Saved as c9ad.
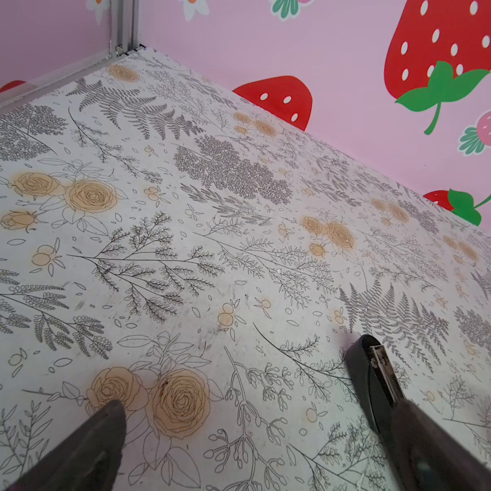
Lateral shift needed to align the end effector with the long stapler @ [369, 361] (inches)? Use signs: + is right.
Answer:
+3.6
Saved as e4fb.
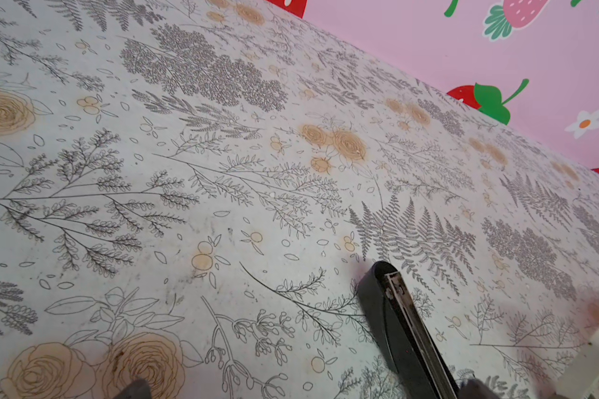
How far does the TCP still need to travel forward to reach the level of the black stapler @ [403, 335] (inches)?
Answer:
3.4
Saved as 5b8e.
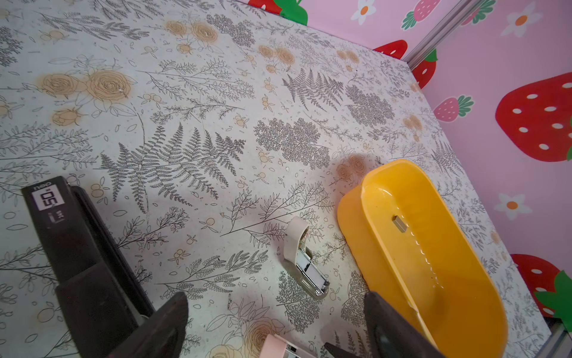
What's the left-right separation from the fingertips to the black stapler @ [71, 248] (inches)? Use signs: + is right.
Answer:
-5.5
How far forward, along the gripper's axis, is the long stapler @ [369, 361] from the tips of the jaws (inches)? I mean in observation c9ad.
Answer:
4.0
